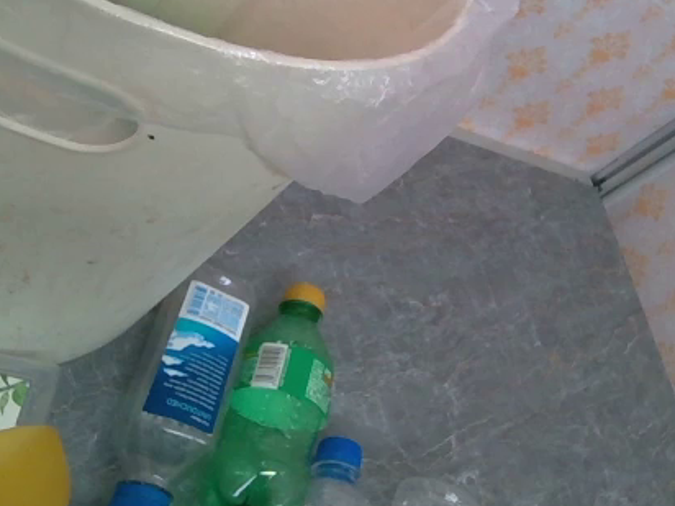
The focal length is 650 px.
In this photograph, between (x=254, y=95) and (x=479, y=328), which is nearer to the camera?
(x=254, y=95)

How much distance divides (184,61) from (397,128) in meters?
0.084

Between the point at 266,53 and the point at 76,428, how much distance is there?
298mm

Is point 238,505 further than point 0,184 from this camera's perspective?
Yes

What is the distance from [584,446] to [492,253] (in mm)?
207

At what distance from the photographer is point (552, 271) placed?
71.9 centimetres

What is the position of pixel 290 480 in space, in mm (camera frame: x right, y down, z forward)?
(-27, 132, 383)

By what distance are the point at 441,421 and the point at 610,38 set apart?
458 mm

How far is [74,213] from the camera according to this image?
21.5cm

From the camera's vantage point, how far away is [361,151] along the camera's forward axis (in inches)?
8.69

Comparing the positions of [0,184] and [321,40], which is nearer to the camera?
[0,184]

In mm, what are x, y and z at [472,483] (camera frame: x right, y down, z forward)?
(108, 184, 518)

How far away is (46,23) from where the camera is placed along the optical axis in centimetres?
14.2

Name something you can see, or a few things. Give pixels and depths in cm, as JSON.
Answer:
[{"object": "bin", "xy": [181, 69], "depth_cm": 15.4}]

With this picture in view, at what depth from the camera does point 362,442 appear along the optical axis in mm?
481

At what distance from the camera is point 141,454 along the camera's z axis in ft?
1.169

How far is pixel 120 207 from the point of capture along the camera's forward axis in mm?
215

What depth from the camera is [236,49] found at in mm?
155
